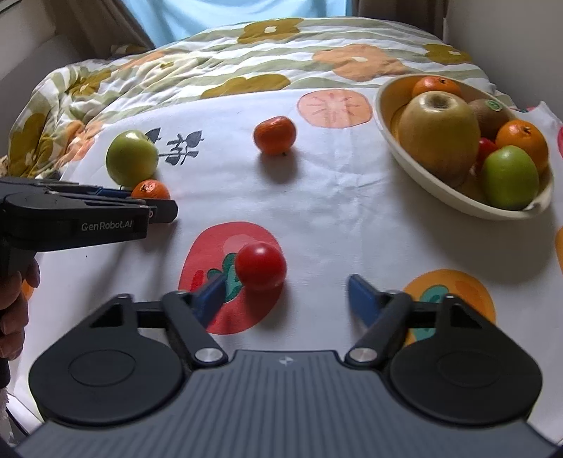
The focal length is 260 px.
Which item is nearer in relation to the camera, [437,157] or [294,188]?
[437,157]

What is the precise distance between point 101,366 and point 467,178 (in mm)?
257

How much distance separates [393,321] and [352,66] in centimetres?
77.2

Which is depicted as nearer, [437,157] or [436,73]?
[437,157]

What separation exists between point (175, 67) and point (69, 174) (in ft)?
2.487

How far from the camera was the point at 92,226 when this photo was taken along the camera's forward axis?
0.099 metres

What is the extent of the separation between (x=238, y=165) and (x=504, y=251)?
0.245 meters

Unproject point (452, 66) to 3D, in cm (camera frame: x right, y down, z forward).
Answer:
(56.3, -50.2, 63.7)

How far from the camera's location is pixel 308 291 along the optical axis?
0.540 ft

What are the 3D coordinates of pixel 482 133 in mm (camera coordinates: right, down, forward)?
(199, -83, 197)

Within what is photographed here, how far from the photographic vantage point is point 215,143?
0.839 ft

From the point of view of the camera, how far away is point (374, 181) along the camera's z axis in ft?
0.676

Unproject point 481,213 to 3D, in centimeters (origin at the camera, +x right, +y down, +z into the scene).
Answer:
(14.1, -0.2, 14.9)

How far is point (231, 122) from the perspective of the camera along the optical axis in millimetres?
273

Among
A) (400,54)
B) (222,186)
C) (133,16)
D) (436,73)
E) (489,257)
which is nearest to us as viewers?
(489,257)

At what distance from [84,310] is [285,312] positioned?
17.5cm

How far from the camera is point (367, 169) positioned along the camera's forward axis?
21.4 centimetres

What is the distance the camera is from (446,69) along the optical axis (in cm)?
63.3

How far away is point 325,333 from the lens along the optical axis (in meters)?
0.149

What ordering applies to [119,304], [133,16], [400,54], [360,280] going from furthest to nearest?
[133,16]
[400,54]
[360,280]
[119,304]

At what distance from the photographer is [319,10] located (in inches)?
45.21

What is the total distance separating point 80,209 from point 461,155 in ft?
0.774
